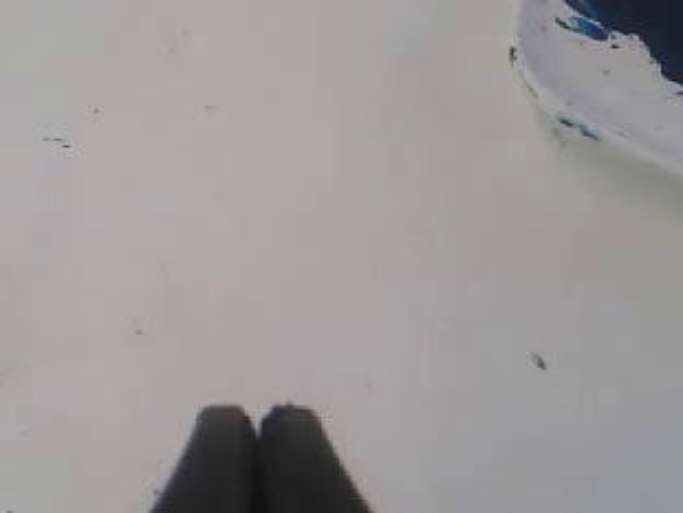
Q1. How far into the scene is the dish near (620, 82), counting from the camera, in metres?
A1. 0.267 metres or so.

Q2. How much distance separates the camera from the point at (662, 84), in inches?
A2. The depth is 10.6 inches.

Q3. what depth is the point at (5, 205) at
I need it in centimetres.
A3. The camera is 24.5 centimetres from the point at (5, 205).

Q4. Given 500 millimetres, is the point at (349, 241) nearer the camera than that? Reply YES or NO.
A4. YES

